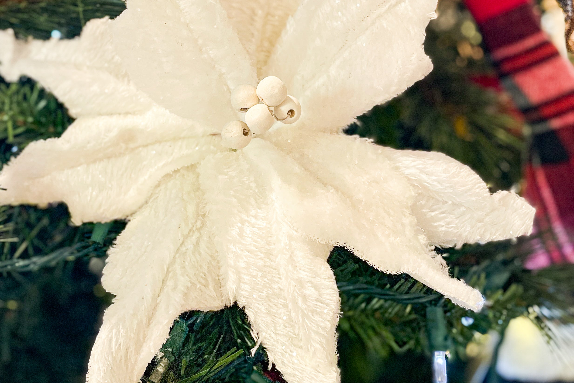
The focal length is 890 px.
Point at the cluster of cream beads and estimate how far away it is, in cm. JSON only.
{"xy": [259, 111], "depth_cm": 34.2}
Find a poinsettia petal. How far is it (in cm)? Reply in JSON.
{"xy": [275, 274], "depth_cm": 35.3}
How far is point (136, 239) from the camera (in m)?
0.367
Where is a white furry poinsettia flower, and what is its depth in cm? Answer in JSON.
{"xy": [274, 163], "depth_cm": 36.7}
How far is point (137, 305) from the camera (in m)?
0.348
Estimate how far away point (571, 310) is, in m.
0.462
